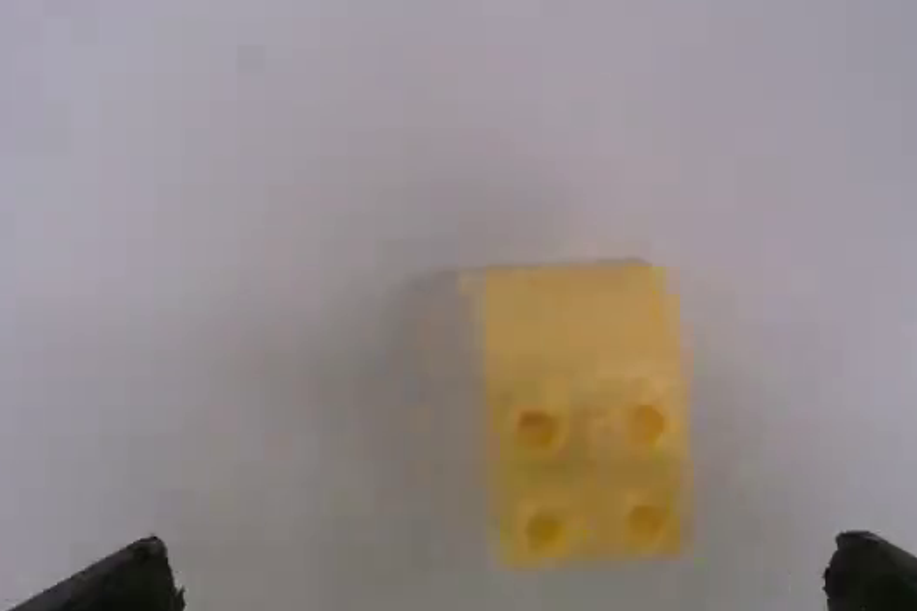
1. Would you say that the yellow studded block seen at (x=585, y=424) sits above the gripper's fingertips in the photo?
Yes
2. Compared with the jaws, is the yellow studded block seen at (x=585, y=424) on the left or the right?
Right
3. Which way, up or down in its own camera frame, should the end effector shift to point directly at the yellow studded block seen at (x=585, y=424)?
Up
